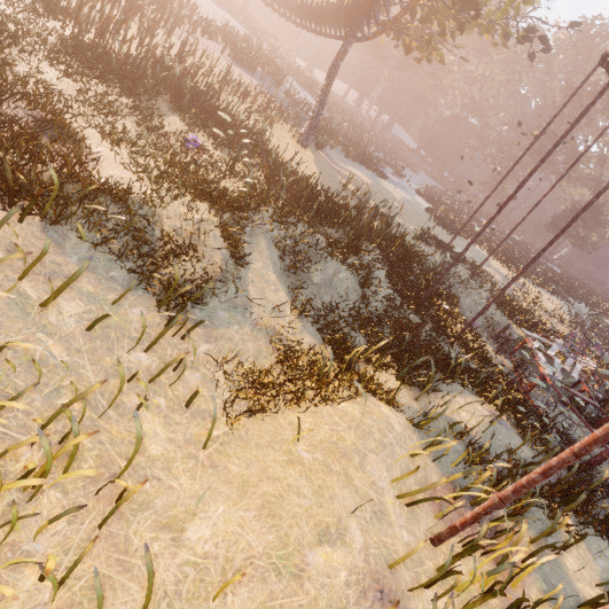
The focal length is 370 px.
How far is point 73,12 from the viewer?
39.7 feet

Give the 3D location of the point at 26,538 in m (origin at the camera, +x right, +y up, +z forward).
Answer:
(-2.85, -2.40, 3.65)

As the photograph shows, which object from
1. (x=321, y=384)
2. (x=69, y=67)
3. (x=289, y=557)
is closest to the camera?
(x=289, y=557)

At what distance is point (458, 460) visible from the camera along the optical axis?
8.32 m

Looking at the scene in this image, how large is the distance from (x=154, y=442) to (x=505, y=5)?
24.0m

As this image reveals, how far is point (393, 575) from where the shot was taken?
501 cm

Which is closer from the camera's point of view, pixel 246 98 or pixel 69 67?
pixel 69 67

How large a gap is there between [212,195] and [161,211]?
172 centimetres

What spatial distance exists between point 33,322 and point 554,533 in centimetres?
1138

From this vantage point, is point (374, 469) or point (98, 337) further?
point (374, 469)

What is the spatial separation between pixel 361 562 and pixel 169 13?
2613 cm

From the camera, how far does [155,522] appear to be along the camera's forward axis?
4437 millimetres

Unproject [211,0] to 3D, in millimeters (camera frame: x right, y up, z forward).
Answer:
(-10299, 33483, 40240)

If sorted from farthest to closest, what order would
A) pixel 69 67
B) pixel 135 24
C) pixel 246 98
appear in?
1. pixel 246 98
2. pixel 135 24
3. pixel 69 67

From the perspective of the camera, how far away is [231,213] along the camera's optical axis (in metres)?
10.0

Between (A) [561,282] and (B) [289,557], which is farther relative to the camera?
(A) [561,282]

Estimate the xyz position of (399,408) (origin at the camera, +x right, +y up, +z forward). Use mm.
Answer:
(2272, -2510, 8900)

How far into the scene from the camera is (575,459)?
492 cm

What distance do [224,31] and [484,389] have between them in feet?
105

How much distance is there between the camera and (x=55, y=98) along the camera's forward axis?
8.86 m

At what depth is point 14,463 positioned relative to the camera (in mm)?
3993

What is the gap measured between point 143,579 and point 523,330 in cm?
1799

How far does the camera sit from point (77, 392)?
5.04 metres
